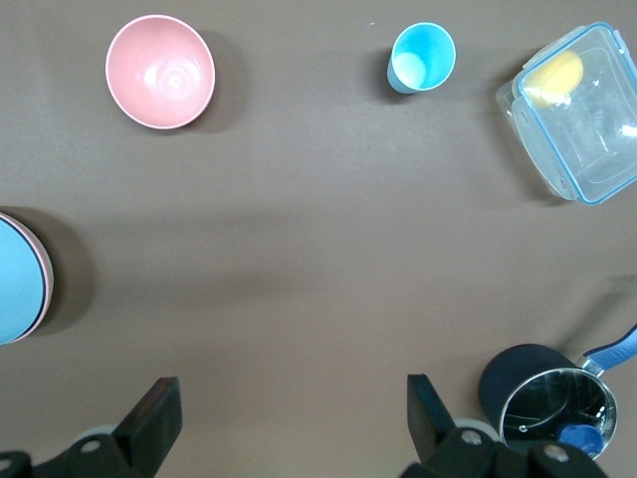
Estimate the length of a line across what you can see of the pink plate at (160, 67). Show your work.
Physical size ~ 13.5 cm
Opposite edges: (106, 72), (214, 72)
Size in pixels = 214 - 106 = 108 px
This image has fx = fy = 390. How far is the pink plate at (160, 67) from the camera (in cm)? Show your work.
Distance from the camera = focal length * physical size / size in pixels = 390 * 13.5 / 108 = 48.8 cm
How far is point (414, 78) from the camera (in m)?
0.53
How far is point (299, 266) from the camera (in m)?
0.58
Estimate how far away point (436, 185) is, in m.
0.56
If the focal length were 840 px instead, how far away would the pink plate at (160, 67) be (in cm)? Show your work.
Distance from the camera = focal length * physical size / size in pixels = 840 * 13.5 / 108 = 105.0 cm
